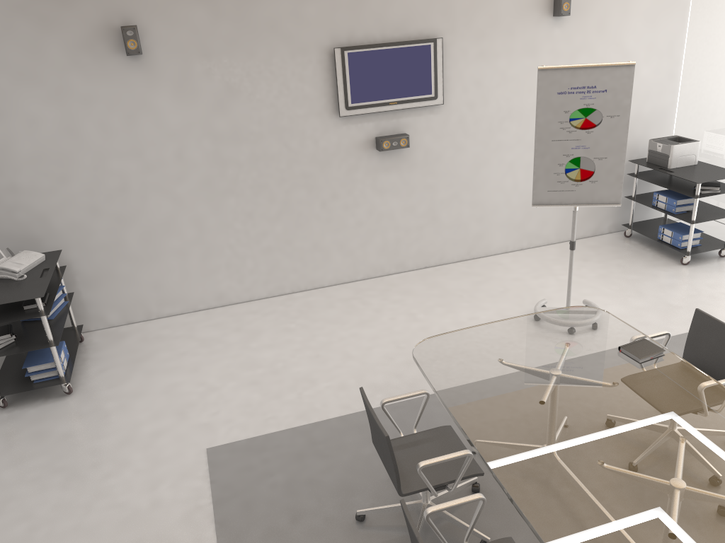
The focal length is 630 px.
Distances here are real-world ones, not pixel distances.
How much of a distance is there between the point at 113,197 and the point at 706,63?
579cm

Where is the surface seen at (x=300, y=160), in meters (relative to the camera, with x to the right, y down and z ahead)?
(-0.57, -1.01, 5.74)

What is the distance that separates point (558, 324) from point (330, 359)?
6.28 ft

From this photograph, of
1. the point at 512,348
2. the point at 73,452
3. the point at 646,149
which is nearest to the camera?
the point at 512,348

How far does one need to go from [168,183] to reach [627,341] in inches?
153

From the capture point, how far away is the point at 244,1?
5108 millimetres

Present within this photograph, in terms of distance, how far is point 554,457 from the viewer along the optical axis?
2784 millimetres

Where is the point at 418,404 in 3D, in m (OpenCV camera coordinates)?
(0.39, 0.93, 4.39)

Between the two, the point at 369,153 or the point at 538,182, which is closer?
the point at 538,182

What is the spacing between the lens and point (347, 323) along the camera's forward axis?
5557 millimetres

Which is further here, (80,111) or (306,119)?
(306,119)

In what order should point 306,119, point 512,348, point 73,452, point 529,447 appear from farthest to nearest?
point 306,119 → point 73,452 → point 512,348 → point 529,447

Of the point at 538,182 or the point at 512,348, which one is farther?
the point at 538,182

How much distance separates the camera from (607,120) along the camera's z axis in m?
4.60

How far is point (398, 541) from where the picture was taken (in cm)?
331

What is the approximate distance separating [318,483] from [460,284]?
291 cm

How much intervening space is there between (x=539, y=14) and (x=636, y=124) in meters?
1.69

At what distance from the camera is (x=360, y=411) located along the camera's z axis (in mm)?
4365

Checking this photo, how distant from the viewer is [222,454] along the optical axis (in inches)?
160

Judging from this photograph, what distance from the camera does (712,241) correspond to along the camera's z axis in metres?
6.33

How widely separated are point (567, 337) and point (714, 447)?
3.49 feet

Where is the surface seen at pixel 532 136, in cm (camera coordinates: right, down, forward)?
(172, -136, 634)

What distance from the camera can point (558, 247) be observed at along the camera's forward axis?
6.80 m
